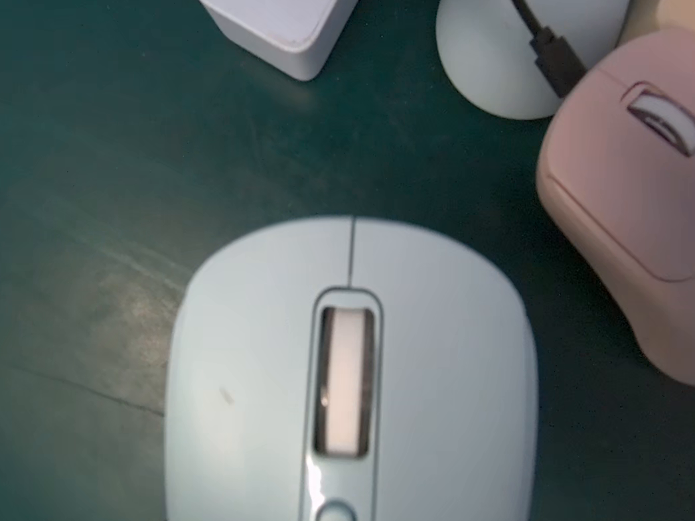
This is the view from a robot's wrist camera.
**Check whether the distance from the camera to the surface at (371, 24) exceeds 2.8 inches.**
yes

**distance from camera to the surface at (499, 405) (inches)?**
2.7

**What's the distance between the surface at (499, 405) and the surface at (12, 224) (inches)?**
7.3

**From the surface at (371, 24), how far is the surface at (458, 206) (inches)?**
2.8

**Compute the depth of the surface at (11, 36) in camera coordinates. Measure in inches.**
6.8

